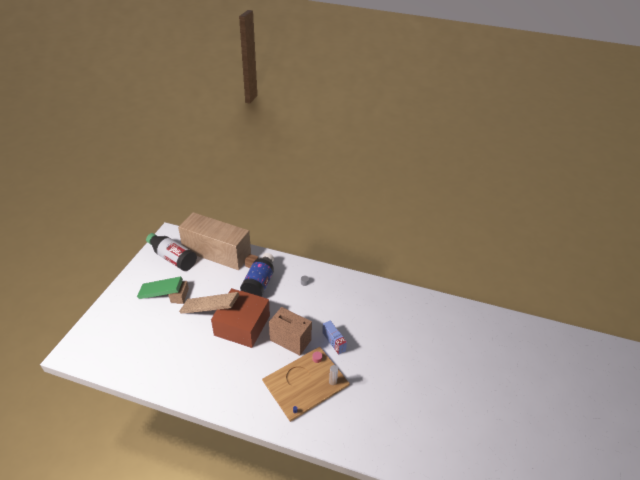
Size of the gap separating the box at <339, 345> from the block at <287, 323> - 0.03 m
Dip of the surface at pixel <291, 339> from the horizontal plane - 89°
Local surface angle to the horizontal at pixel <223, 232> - 0°
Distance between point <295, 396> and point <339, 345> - 0.14 m
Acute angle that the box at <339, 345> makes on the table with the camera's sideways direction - 60°
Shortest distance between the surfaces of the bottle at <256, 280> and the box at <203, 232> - 0.04 m
